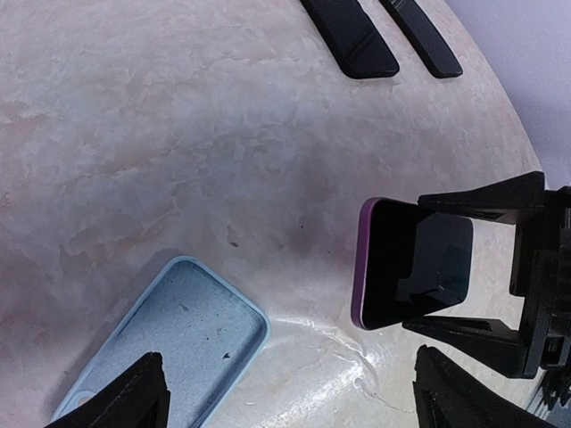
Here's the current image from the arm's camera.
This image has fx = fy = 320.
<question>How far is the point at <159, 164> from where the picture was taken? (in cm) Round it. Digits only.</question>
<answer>19</answer>
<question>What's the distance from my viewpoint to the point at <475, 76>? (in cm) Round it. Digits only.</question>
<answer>40</answer>
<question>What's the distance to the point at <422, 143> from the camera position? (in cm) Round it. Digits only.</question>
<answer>30</answer>
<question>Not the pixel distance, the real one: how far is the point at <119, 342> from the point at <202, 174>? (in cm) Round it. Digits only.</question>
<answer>12</answer>
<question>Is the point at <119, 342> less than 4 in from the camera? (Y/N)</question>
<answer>N</answer>
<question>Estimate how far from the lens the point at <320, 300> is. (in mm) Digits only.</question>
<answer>213</answer>
